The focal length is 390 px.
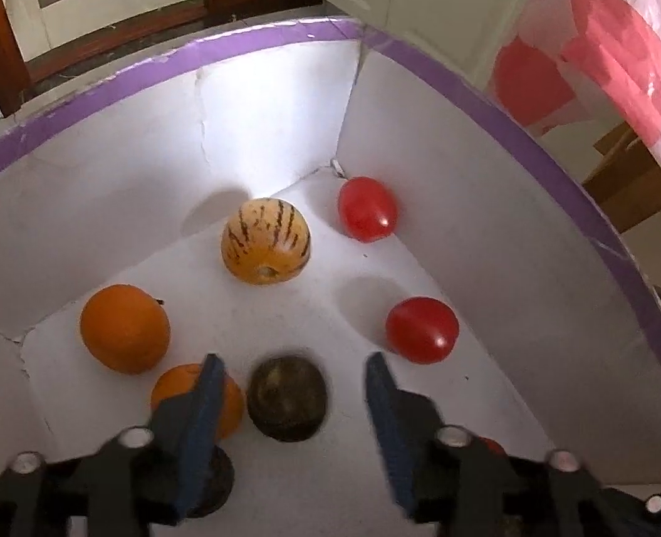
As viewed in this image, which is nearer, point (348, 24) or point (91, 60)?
point (348, 24)

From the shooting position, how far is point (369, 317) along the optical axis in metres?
0.220

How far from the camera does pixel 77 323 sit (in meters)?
0.180

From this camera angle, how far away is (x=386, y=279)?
0.233 metres

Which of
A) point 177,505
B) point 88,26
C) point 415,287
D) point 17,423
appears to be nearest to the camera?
point 177,505

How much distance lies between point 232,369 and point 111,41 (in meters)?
1.306

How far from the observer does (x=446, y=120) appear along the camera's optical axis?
0.172m

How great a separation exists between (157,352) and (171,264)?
5.8 centimetres

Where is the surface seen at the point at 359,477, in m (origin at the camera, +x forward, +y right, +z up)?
(0.181, 0.017, -0.108)

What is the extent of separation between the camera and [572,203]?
0.143m

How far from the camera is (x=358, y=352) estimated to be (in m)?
0.210

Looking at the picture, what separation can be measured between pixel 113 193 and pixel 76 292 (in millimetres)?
68

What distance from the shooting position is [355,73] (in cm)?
19.2

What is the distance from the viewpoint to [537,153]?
14.6 centimetres

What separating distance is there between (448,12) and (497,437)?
0.919m

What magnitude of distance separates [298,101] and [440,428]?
170mm

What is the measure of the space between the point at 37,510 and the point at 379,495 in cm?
17.1

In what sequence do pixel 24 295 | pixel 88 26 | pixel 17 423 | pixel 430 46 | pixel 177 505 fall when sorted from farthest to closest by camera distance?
pixel 88 26 → pixel 430 46 → pixel 24 295 → pixel 17 423 → pixel 177 505

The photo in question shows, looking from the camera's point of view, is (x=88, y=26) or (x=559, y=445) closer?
(x=559, y=445)

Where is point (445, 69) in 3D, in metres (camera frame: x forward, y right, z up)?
(0.156, 0.055, 0.091)

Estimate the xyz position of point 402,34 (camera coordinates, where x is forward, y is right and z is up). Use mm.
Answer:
(911, 211, 639)

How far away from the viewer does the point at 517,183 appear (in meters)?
0.160

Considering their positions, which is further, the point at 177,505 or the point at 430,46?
the point at 430,46
